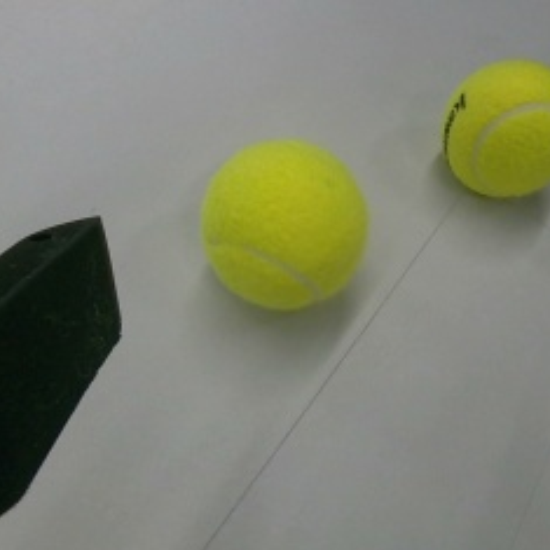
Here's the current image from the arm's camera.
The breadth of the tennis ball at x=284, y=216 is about 0.061 m.
